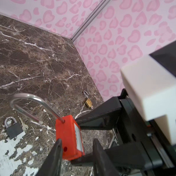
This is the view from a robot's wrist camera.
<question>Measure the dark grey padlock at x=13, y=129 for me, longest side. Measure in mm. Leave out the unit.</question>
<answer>51</answer>
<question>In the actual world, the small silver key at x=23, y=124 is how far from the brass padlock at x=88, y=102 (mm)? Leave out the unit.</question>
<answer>338</answer>
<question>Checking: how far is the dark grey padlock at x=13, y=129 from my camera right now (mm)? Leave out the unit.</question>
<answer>250</answer>
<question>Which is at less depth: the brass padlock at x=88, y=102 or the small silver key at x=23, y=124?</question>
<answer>small silver key</answer>
